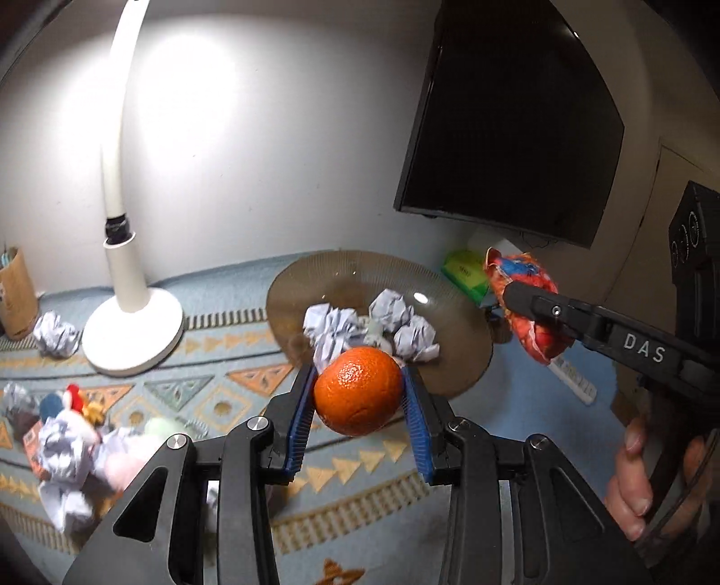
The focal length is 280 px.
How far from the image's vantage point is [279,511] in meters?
0.173

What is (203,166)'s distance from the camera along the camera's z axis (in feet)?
0.974

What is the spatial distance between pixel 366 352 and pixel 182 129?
1.186ft

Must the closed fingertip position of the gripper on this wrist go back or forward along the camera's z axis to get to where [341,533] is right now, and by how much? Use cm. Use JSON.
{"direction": "forward", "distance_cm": 3.6}

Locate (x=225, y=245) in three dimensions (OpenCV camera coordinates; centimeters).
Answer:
(-19.8, -8.4, 37.8)

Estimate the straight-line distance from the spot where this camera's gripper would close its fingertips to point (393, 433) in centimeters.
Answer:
17.0

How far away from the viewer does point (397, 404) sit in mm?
104

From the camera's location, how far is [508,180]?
1.272 feet

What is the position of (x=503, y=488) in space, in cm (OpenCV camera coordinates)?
(15.5, 19.8, 21.0)

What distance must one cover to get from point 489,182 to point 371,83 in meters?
0.239

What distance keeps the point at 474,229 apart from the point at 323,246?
0.341 meters

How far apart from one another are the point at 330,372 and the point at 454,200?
1.172 ft

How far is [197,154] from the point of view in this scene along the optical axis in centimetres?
28.3

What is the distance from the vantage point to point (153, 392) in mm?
225

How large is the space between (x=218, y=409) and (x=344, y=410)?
20.9 centimetres

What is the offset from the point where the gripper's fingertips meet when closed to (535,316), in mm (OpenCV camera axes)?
(101, -26, 2)

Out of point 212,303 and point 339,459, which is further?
point 212,303

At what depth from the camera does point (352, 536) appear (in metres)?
0.166

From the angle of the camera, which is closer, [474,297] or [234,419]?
[234,419]

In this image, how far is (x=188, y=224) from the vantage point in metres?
0.333

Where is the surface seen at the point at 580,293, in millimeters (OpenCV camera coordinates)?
(1090, -34, 1023)

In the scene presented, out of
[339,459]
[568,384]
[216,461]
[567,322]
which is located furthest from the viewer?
[568,384]

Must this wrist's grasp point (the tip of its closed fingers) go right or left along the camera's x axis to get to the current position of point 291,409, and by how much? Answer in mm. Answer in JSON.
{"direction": "left", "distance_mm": 22}

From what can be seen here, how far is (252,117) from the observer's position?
287 millimetres

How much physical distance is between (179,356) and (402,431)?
0.874ft

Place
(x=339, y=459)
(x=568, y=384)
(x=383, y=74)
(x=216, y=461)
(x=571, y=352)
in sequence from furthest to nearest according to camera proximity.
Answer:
(x=571, y=352)
(x=568, y=384)
(x=383, y=74)
(x=339, y=459)
(x=216, y=461)

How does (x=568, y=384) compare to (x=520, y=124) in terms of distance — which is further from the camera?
(x=568, y=384)
